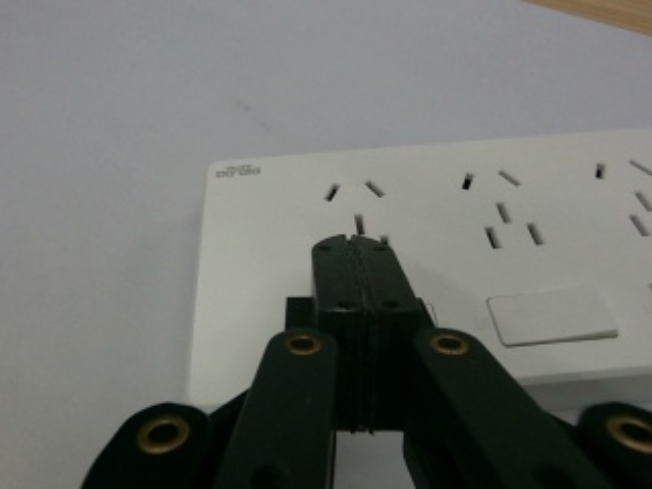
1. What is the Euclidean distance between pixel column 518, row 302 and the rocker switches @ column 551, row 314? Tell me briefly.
Estimated: 8 mm.
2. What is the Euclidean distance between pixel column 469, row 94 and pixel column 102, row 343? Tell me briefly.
Estimated: 190 mm.
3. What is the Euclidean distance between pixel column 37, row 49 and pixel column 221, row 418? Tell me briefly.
Estimated: 275 mm.
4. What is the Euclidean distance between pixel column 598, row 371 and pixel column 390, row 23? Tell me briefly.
Estimated: 220 mm.
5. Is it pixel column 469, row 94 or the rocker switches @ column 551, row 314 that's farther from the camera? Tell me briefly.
Looks like pixel column 469, row 94.
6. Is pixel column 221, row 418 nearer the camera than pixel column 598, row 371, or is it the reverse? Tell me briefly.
The nearer one is pixel column 221, row 418.
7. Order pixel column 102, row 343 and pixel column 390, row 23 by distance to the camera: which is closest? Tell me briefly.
I'd say pixel column 102, row 343.
